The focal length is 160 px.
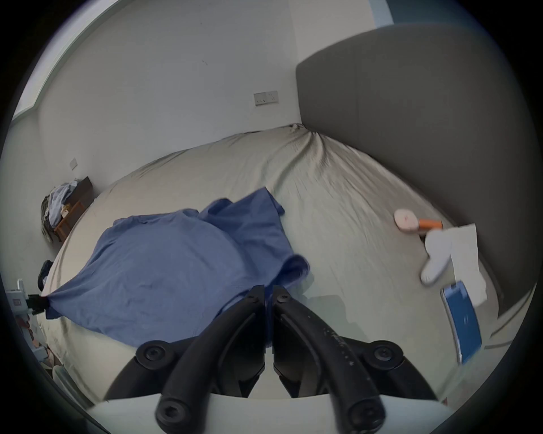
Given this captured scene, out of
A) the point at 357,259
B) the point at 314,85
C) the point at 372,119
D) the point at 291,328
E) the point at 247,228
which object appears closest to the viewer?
the point at 291,328

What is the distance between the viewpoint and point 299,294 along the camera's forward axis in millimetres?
210

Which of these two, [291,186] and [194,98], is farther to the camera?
[194,98]

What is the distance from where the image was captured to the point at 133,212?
482 millimetres

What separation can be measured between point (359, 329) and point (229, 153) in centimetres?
83.4

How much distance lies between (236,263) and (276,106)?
1230 millimetres

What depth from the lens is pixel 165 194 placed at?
53.1 centimetres

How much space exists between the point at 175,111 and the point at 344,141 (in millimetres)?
1190

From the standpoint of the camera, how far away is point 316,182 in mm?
425

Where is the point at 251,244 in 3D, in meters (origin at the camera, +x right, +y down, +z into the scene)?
(-0.033, 0.045, 0.261)

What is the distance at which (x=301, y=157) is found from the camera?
57.1cm

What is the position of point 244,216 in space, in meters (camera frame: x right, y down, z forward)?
(-0.054, -0.002, 0.315)

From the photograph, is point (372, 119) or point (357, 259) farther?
point (372, 119)

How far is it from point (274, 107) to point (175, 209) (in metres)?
1.065

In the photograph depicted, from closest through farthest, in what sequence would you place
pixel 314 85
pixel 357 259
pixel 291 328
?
1. pixel 291 328
2. pixel 357 259
3. pixel 314 85

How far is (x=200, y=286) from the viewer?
0.689 ft

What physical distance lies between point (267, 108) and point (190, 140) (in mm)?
652

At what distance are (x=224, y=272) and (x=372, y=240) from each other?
0.844 feet

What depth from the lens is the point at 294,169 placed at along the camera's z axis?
1.642 ft

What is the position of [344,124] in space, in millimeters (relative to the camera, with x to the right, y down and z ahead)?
(315, -407, 577)

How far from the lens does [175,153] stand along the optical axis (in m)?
1.085

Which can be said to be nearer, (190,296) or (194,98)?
(190,296)

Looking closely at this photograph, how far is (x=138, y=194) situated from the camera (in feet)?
2.010
